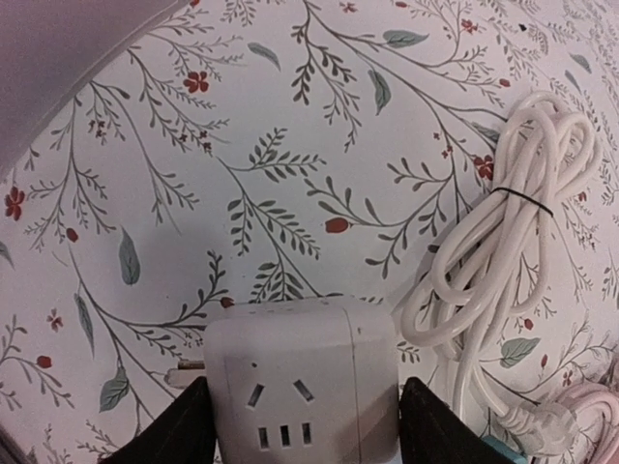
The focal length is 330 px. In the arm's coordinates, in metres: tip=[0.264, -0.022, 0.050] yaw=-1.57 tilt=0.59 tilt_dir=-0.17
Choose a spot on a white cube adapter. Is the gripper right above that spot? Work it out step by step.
White cube adapter: pixel (301, 372)
Going straight down, the gripper lands at: (307, 397)
Gap right in the image ≈ -0.003 m
Gap up in the image ≈ 0.012 m
Image right, in the arm's axes = (cos(yaw), sin(yaw)) = (cos(-1.57), sin(-1.57)) = (0.001, -1.000)
Image up, in the arm's axes = (-sin(yaw), cos(yaw)) = (1.000, 0.001)
Move = gap right × image right + gap up × image up = -0.003 × (0.001, -1.000) + 0.012 × (1.000, 0.001) = (0.012, 0.003) m
Goal = tip + move = (0.264, -0.022) + (0.012, 0.003) = (0.276, -0.019) m
Distance to move = √(0.012² + 0.003²) = 0.012 m
Lined up (within 0.02 m)? 0.012 < 0.02, so yes
